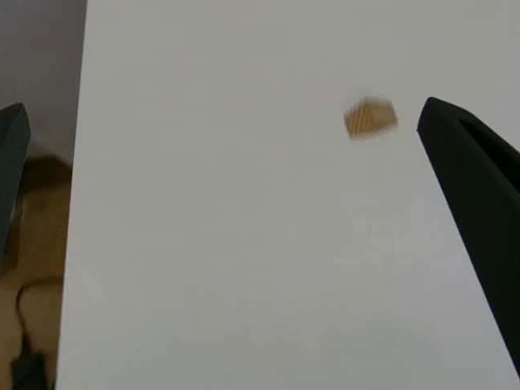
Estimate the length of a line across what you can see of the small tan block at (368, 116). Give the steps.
Actual size ~ 4.8 cm
Endpoints: (345, 124), (393, 108)
Size in pixels = sqrt((393 - 345)**2 + (124 - 108)**2) = 51 px
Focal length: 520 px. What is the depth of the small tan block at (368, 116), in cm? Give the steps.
Depth = focal length * actual size / size in pixels = 520 * 4.8 / 51 = 48.9 cm
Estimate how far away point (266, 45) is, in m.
0.591
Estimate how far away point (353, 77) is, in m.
0.539
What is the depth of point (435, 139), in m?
0.120
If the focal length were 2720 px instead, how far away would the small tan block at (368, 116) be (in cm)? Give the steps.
Depth = focal length * actual size / size in pixels = 2720 * 4.8 / 51 = 256.0 cm
